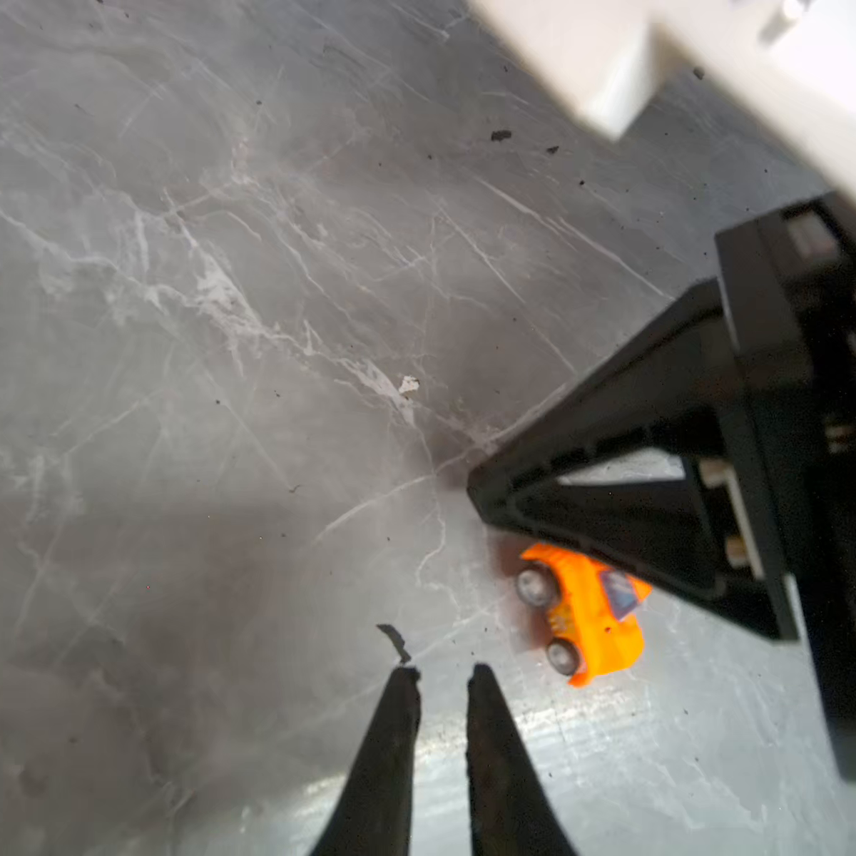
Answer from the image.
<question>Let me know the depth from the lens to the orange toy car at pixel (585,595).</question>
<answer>15.4 cm</answer>
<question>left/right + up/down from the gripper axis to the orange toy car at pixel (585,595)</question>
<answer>right: 4.8 cm, then down: 2.9 cm</answer>
